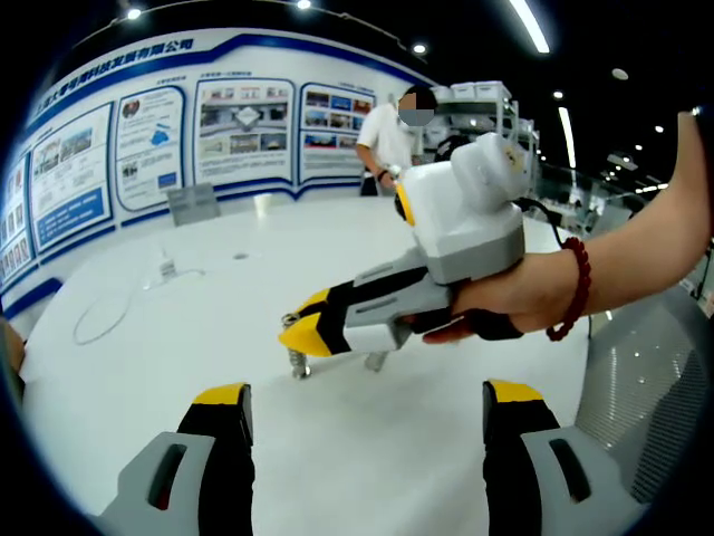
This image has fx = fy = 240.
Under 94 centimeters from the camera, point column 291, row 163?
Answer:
No.
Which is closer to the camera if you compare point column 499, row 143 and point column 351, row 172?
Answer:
Point column 499, row 143.
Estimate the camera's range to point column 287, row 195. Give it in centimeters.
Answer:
219.1 centimeters.
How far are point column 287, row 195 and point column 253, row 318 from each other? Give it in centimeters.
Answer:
217.3 centimeters.
